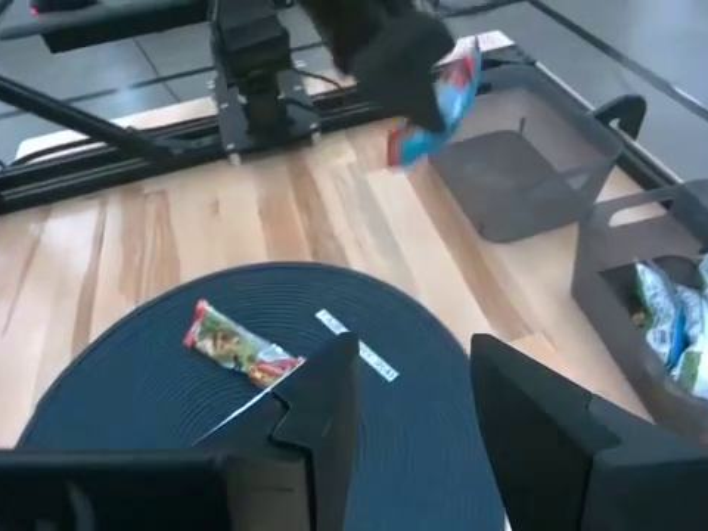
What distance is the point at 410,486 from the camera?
328mm

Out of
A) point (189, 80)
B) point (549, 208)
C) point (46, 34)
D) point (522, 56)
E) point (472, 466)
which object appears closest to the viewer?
point (472, 466)

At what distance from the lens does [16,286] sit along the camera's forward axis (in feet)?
1.69

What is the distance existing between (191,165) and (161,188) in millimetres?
49

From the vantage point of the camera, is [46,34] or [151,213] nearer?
[151,213]

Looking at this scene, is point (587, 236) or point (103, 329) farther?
point (103, 329)

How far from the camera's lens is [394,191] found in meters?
0.55

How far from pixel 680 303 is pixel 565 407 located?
0.38 metres

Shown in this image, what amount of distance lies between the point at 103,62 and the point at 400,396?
11.153 feet

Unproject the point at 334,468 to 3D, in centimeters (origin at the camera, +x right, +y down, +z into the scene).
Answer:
(-0.3, 3.1, 7.4)

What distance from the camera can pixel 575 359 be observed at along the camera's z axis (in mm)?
378

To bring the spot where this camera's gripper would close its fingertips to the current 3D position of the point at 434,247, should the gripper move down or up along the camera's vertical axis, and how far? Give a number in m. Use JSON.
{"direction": "up", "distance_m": 0.038}

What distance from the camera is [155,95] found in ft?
8.73

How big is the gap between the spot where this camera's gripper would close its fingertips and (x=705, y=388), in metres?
0.31

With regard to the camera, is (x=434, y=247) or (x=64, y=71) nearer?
(x=434, y=247)

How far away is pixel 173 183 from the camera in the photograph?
1.999ft

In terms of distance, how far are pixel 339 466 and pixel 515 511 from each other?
31 millimetres

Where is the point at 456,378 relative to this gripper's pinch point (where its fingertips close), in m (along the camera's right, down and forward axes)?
(0.067, 0.070, 0.269)

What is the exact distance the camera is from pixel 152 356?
0.43 meters

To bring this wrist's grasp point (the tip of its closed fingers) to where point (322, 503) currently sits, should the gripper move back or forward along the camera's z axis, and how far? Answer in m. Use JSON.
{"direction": "back", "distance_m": 0.042}

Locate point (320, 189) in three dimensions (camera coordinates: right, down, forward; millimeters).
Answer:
(-38, -89, 565)

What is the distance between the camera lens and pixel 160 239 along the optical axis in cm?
54.0

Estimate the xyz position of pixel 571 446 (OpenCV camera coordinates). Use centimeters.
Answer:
(2.9, 2.4, 6.2)

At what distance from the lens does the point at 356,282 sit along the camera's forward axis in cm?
45.9

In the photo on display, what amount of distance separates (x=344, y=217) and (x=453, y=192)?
0.12 metres

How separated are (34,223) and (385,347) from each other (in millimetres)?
464

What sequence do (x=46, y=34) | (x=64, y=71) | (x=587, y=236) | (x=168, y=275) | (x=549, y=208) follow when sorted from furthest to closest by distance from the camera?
(x=64, y=71) → (x=46, y=34) → (x=168, y=275) → (x=549, y=208) → (x=587, y=236)
